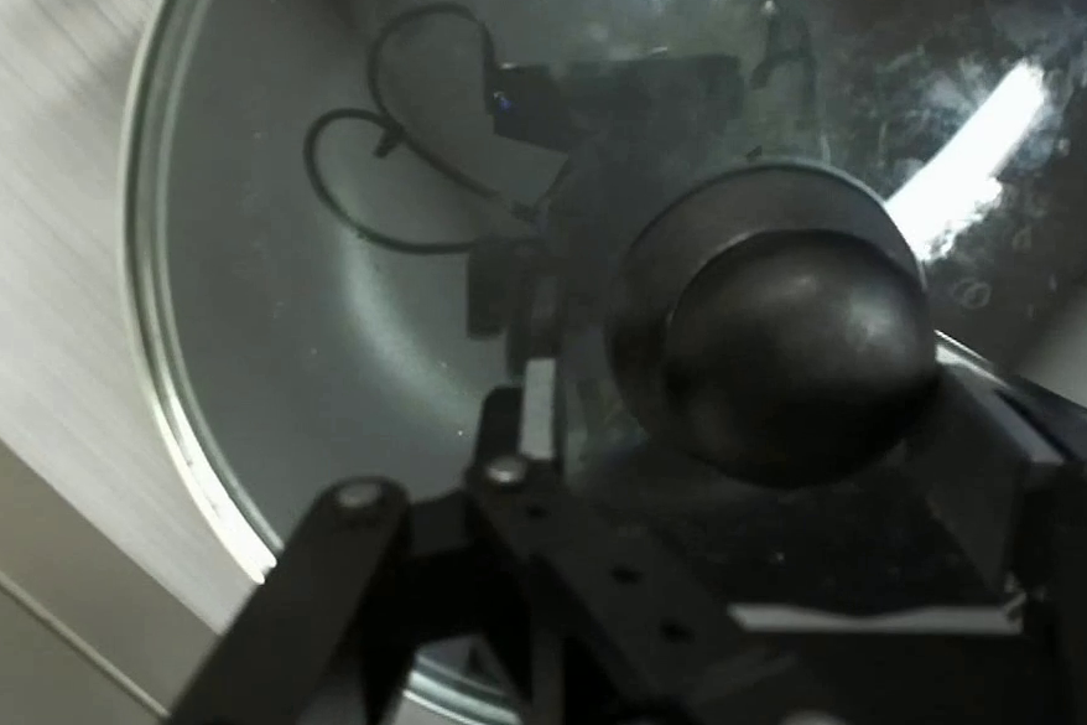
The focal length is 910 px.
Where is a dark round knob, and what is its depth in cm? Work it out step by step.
Pixel: (801, 347)
Opposite edges: (662, 366), (934, 349)
Span in pixels = sqrt((934 - 662)^2 + (366 - 349)^2) = 273 px
Physical span ≈ 4.6 cm
Depth = focal length * physical span / span in pixels = 910 * 4.6 / 273 = 15.3 cm
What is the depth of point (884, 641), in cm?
9.6
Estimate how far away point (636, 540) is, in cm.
10.1
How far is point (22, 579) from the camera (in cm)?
28.6
